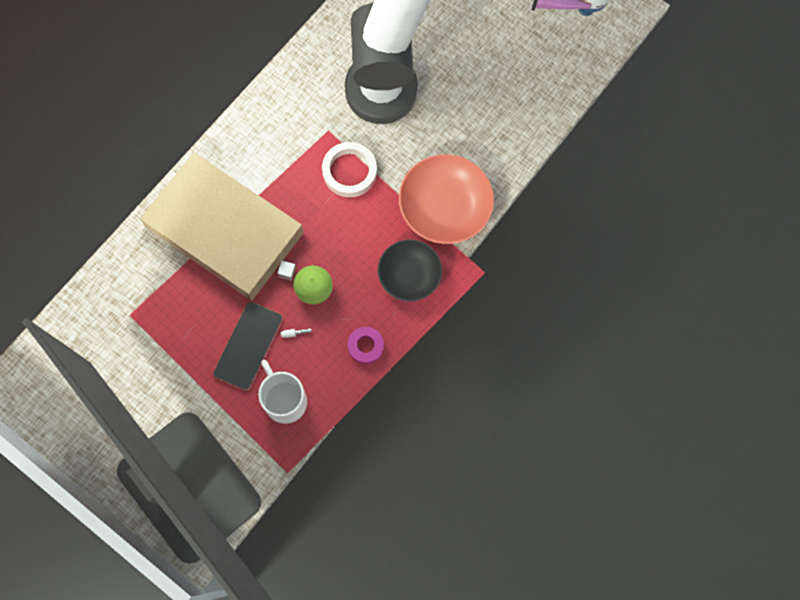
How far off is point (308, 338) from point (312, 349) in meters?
0.02

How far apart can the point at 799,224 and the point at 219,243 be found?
157.8 cm

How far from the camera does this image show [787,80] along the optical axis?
2.63 m

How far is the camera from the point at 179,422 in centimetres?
169.7

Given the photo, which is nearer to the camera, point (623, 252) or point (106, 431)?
point (106, 431)

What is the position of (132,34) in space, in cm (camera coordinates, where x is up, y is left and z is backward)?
(71.6, 72.2, -261.4)

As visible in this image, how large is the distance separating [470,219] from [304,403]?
46.3cm

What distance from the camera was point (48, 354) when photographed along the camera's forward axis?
1.32m

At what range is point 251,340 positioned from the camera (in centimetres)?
174.0

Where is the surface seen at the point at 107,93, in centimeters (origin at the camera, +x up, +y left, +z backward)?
(54.7, 77.5, -256.7)

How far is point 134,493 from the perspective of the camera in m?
1.66

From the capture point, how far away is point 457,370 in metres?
2.40

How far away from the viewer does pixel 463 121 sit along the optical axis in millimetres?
1871

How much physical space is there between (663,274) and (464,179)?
87.2 centimetres

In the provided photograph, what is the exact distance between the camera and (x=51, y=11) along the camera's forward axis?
262.5 cm

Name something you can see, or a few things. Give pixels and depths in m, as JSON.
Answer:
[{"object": "mug", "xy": [282, 396], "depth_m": 1.719}, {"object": "monitor", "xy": [187, 461], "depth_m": 1.680}]

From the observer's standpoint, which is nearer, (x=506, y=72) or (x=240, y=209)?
(x=240, y=209)
